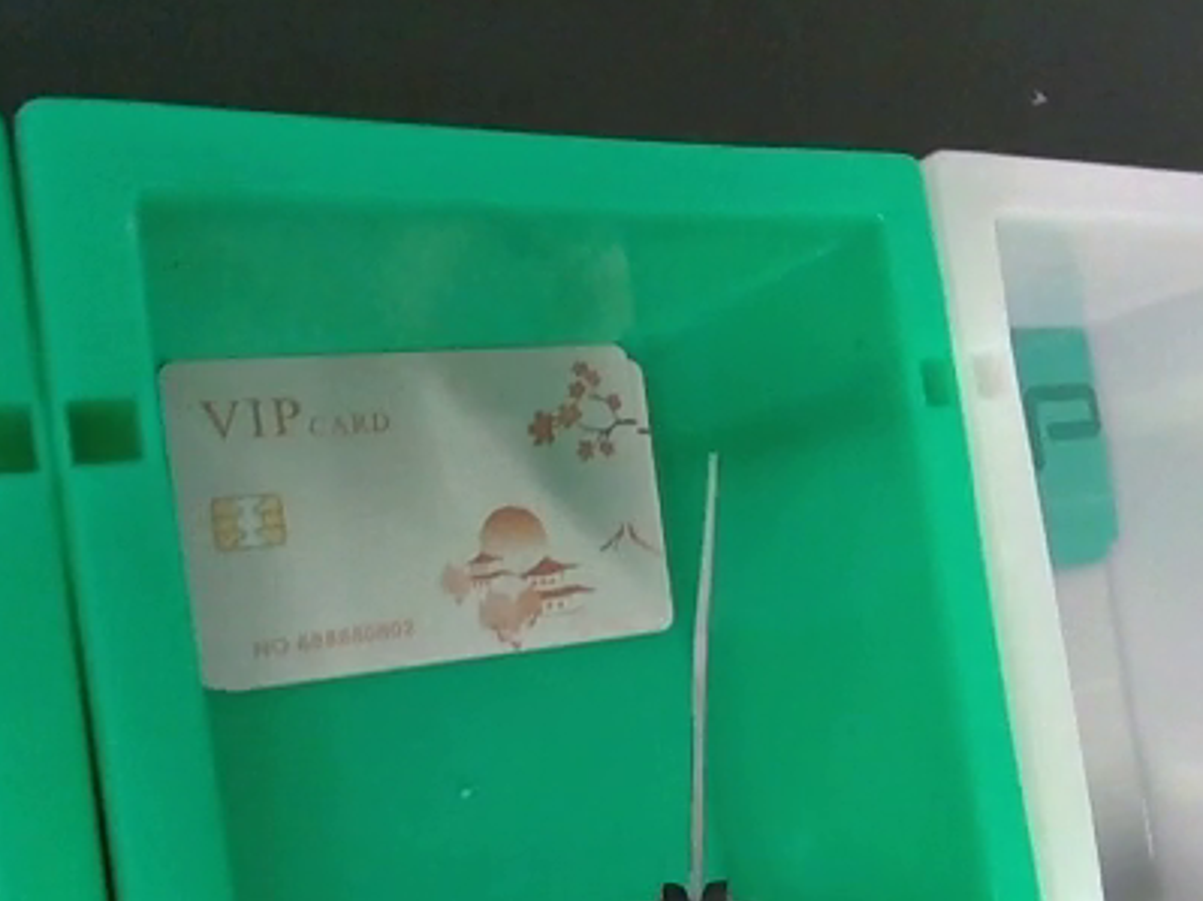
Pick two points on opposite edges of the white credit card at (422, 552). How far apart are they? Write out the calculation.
True size ~ 5.4 cm
Opposite edges: (399, 357), (436, 659)
Size in the image = sqrt((436 - 399)**2 + (659 - 357)**2) = 304 px
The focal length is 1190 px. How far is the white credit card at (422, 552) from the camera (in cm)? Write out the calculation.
Distance = focal length * true size / size in the image = 1190 * 5.4 / 304 = 21.1 cm
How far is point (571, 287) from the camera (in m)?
0.185
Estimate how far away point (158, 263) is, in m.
0.143
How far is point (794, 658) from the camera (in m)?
0.206
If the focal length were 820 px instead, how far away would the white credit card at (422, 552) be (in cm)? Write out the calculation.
Distance = focal length * true size / size in the image = 820 * 5.4 / 304 = 14.6 cm
